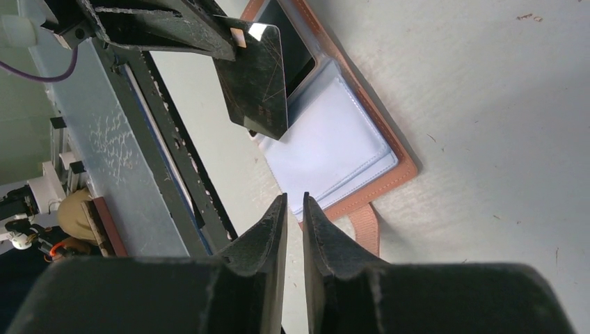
Q1. Is the card holder at (371, 170) rightward of where the gripper currently is?
A1. yes

Q2. what depth is the card holder at (371, 170) at
Tell me briefly.
A2. 173 mm from the camera.

